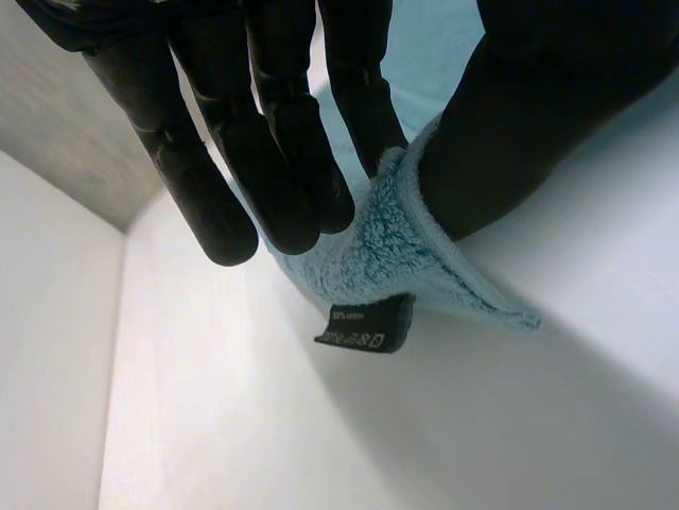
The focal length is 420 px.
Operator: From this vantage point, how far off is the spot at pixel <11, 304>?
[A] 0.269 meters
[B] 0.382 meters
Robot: [B]
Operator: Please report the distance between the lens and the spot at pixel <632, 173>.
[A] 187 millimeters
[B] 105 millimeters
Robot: [A]
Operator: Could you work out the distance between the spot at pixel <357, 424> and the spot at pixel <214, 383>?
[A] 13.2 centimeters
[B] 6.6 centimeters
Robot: [A]
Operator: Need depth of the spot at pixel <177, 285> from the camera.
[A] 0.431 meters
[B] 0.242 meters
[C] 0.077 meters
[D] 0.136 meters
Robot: [A]
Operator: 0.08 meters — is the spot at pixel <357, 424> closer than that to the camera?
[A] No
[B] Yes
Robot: [A]
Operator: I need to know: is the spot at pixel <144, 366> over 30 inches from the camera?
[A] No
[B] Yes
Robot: [A]
